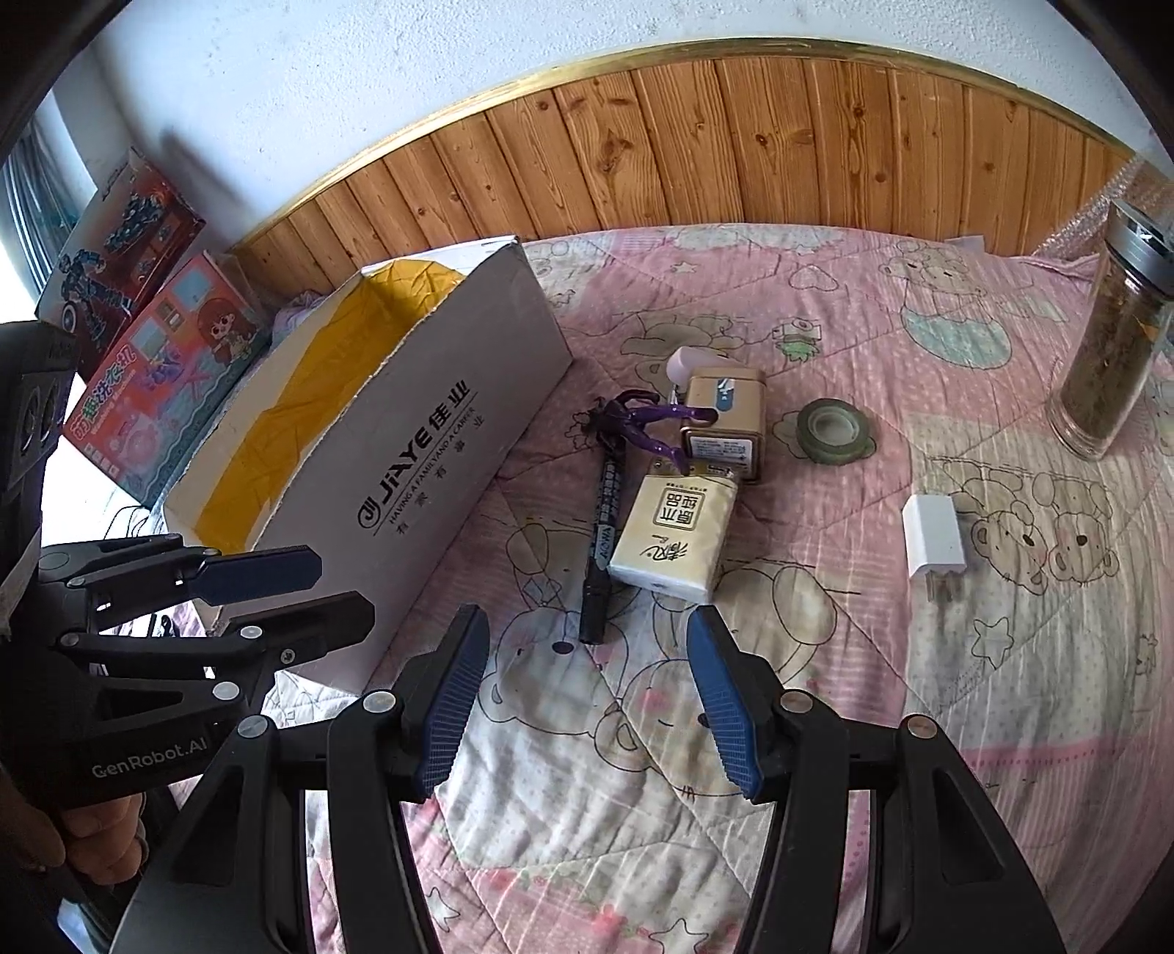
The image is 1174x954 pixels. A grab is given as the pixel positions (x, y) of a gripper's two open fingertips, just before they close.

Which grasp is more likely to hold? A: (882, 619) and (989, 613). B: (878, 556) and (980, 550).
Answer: B

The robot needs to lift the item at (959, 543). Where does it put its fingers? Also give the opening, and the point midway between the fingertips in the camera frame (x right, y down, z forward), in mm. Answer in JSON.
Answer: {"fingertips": [[889, 541], [967, 541]], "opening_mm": 52, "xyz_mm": [185, 23, 191]}

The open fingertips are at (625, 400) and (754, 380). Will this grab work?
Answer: No

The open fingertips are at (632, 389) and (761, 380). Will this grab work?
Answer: No

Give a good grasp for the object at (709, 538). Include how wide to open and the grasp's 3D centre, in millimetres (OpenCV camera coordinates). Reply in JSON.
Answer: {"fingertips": [[630, 467], [779, 440]], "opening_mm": 88, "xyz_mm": [67, -25, 250]}

